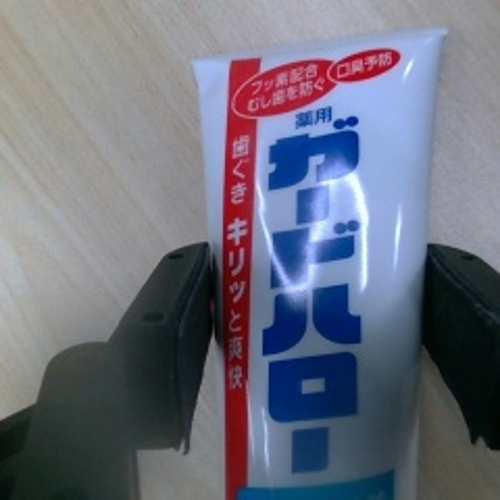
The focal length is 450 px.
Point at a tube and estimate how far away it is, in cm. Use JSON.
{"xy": [326, 290], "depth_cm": 9.3}
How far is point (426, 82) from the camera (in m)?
0.101
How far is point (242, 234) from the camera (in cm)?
9.8
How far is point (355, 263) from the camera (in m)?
0.094
